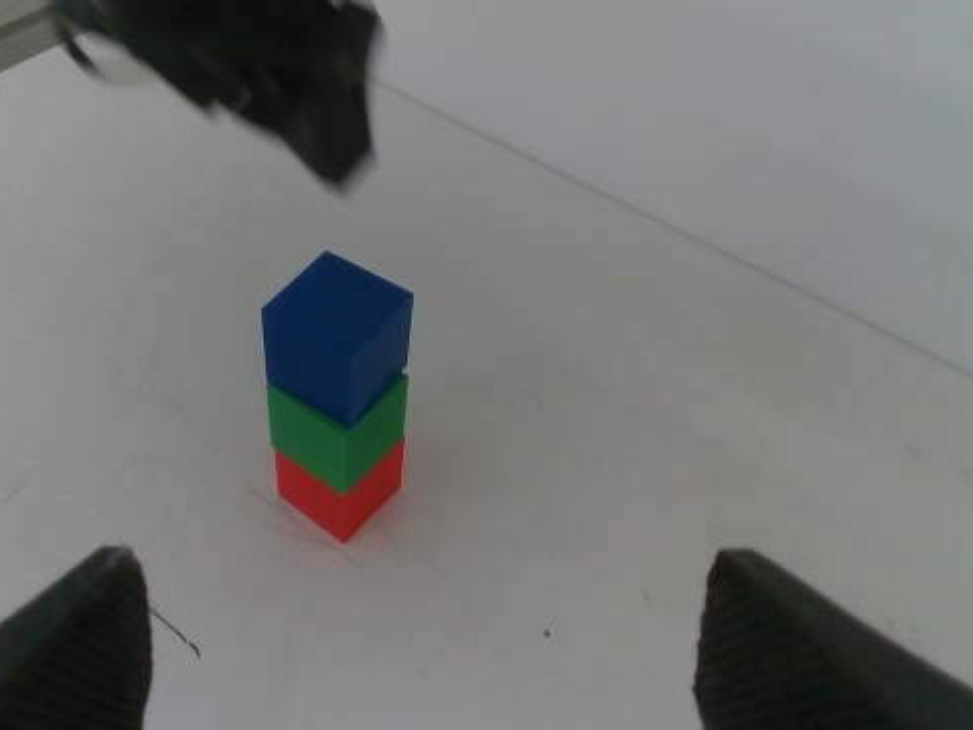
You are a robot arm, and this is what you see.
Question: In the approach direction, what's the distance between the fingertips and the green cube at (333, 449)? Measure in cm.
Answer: 30.4 cm

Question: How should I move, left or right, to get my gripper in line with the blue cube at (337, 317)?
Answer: left

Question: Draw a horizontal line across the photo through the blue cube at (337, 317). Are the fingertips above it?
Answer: no

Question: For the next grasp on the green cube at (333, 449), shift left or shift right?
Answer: left

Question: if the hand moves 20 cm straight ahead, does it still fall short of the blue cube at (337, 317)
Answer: yes

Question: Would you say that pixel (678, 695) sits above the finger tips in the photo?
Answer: no

